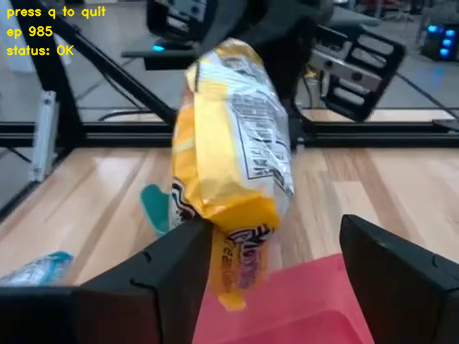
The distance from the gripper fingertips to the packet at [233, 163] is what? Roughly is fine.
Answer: Approximately 3 centimeters.
